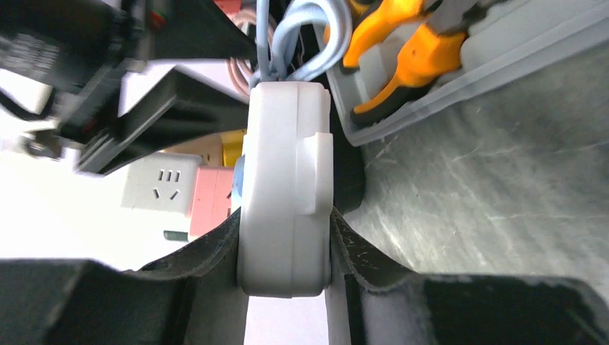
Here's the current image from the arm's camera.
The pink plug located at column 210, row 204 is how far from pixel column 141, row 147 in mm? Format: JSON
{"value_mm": 63}
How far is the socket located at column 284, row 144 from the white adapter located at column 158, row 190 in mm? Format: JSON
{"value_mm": 167}
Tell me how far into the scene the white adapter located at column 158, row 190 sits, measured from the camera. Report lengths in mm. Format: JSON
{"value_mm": 237}
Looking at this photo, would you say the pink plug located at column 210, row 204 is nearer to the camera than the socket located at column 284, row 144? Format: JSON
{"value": false}
